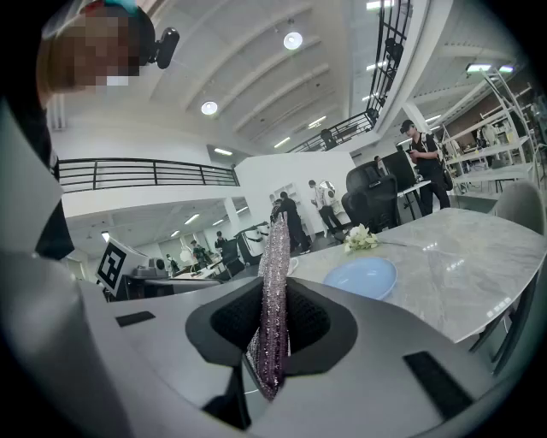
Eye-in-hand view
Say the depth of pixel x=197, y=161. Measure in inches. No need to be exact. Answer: 150 inches
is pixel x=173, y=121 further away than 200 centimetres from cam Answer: yes
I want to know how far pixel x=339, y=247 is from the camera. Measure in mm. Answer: 744 millimetres
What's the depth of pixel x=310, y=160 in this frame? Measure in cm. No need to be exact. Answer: 380 centimetres
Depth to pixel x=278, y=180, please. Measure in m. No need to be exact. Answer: 4.26 metres
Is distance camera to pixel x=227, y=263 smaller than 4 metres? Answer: yes
